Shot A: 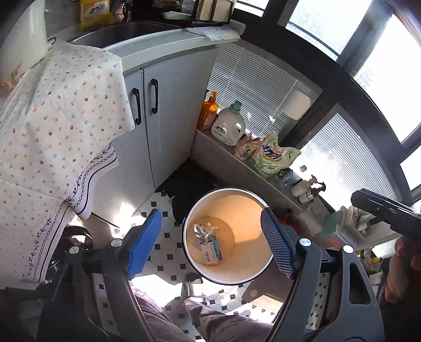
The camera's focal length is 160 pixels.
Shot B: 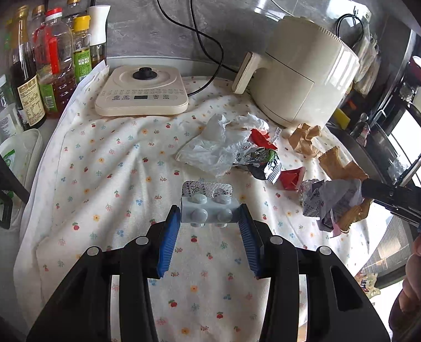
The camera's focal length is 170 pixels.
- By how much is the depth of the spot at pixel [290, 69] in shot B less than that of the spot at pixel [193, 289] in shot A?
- 483 mm
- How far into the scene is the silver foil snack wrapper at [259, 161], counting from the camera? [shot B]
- ~202 mm
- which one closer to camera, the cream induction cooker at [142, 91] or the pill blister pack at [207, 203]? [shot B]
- the pill blister pack
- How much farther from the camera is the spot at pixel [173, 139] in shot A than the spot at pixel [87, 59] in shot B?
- 495 mm
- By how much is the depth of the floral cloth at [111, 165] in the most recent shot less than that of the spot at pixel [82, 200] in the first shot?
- 111 mm
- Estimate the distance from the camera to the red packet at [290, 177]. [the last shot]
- ~240 mm
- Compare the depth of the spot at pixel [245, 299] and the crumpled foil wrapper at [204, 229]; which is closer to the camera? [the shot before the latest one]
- the crumpled foil wrapper at [204, 229]
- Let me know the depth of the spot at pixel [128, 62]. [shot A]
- ~242 mm
